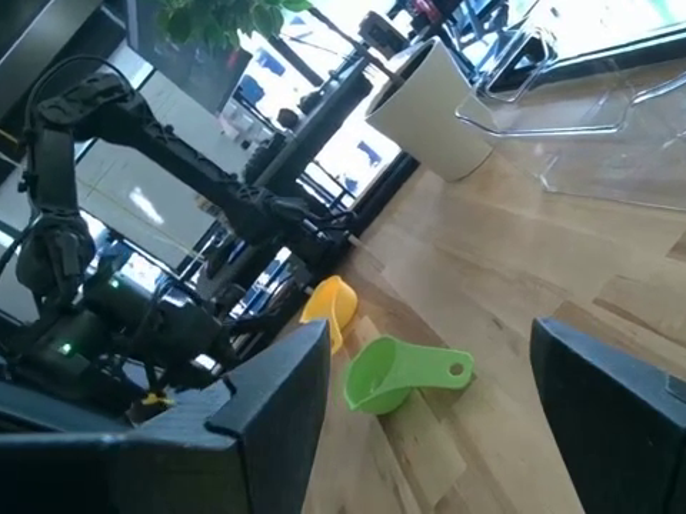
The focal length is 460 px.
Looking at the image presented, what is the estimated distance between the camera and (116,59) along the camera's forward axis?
3322 mm

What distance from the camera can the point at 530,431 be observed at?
26.5cm

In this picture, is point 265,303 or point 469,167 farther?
point 265,303

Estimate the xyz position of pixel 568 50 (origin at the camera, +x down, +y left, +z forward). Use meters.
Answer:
(-0.252, -0.274, 0.535)

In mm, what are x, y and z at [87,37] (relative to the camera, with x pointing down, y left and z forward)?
(-1467, 1691, 3272)

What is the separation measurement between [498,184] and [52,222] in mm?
472

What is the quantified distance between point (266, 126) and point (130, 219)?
1.18 meters

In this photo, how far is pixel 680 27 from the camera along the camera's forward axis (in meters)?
0.38

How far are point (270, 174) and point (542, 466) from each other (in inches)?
37.87

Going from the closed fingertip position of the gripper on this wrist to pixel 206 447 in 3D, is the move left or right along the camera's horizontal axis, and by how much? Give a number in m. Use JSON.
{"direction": "left", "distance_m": 0.036}

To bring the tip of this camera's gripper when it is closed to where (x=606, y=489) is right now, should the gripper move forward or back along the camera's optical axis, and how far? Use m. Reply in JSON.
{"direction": "back", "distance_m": 0.036}

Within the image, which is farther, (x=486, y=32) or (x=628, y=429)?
(x=486, y=32)

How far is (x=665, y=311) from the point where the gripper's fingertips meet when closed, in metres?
0.21

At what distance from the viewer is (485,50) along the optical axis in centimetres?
330.9

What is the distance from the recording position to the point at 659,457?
0.06 m

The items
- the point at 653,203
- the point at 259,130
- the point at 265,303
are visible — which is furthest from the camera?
the point at 259,130

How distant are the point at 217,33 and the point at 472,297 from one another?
41.6 cm

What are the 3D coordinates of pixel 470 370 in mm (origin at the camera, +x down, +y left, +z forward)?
(81, -91, 321)

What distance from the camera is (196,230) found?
11.481ft

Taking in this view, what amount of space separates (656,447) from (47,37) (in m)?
4.00

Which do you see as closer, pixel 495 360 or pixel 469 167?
pixel 495 360

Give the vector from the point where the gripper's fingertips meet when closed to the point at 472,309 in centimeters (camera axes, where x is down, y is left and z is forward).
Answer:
(2.6, -9.0, 28.2)

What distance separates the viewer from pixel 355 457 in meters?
0.39

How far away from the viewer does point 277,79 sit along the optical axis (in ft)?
10.30

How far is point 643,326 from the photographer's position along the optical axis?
0.25 meters

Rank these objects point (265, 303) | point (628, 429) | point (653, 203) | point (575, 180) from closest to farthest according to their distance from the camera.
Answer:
1. point (628, 429)
2. point (653, 203)
3. point (575, 180)
4. point (265, 303)

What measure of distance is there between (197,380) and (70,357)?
0.13m
